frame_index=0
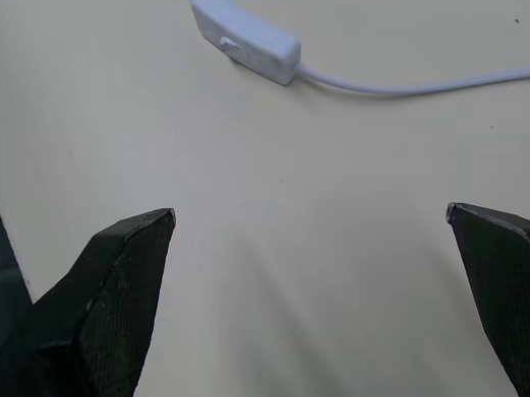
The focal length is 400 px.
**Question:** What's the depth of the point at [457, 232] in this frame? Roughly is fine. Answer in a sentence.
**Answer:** The point at [457, 232] sits about 10 centimeters away.

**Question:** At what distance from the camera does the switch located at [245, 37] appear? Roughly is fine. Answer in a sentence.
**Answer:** The depth is 18 centimeters.

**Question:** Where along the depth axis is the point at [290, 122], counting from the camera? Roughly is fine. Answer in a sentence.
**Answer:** I'd estimate 19 centimeters.

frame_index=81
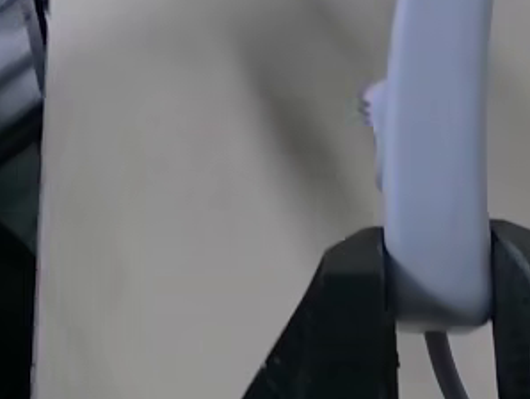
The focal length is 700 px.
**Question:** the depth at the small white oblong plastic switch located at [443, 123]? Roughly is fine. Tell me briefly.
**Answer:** Looks like 9 centimeters.

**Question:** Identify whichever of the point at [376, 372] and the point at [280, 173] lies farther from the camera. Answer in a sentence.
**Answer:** That's the point at [280, 173].

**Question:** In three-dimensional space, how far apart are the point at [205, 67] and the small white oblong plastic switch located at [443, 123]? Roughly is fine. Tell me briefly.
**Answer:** Around 25 centimeters.

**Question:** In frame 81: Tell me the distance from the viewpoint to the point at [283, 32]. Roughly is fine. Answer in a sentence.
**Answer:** It's roughly 32 centimeters from the lens.

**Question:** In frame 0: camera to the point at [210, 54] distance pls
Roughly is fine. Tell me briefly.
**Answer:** 20 centimeters.

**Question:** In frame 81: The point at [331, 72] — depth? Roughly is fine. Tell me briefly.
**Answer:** Maybe 28 centimeters.

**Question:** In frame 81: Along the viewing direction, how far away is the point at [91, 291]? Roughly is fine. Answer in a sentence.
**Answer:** I'd estimate 29 centimeters.

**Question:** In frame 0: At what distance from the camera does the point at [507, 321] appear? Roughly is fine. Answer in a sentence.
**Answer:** It's 8 centimeters away.

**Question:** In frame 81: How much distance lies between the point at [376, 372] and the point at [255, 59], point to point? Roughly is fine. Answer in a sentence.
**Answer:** My estimate is 26 centimeters.

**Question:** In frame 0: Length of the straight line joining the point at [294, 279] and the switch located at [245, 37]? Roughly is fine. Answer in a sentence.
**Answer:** The distance is about 11 centimeters.

